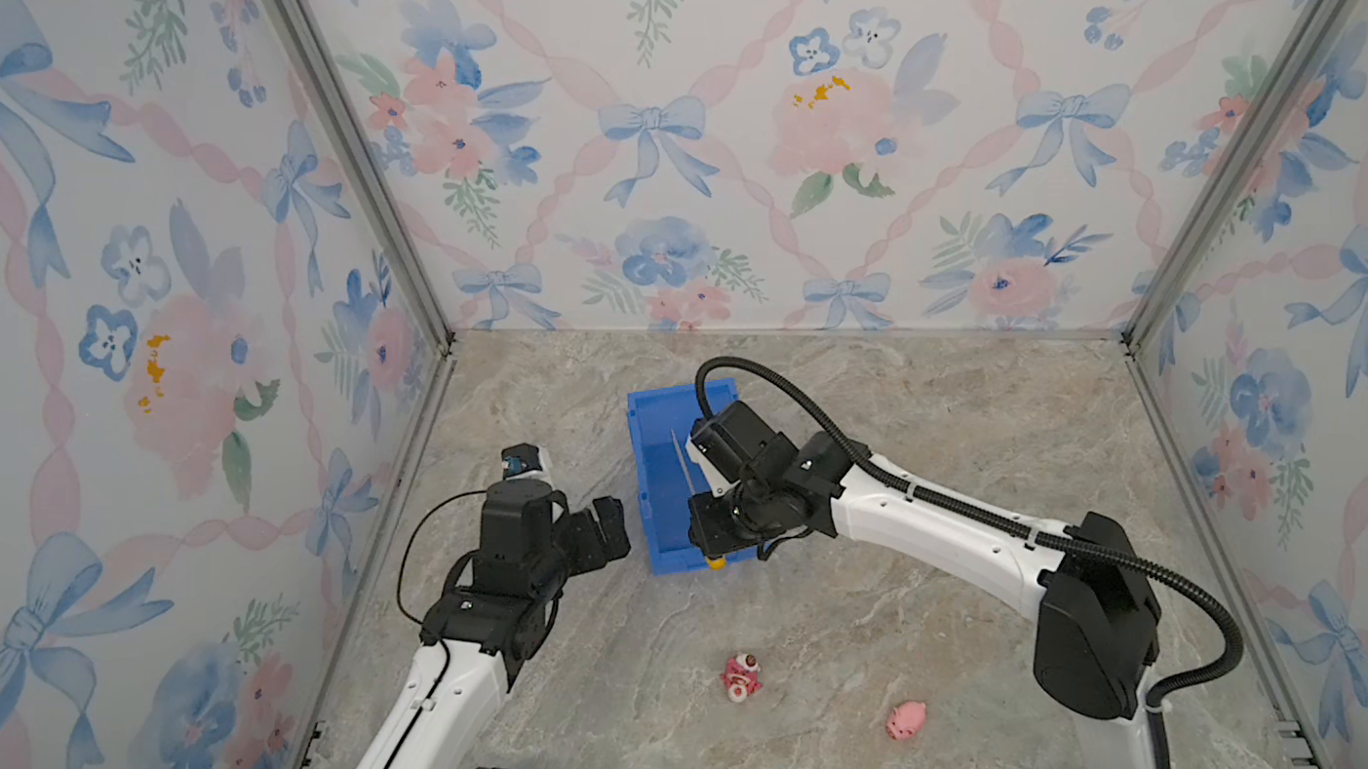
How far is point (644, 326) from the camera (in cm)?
124.9
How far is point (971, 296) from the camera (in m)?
1.209
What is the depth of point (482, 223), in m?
1.093
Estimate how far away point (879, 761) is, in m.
0.817
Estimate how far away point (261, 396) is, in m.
0.803
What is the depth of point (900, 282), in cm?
119.0
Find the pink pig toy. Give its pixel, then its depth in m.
(906, 719), 0.823 m
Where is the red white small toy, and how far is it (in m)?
(741, 677), 0.829 m
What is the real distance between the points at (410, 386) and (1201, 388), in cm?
123.3
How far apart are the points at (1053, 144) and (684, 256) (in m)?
0.553
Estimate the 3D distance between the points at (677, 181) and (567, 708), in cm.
71.0
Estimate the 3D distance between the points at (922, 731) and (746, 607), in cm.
25.1
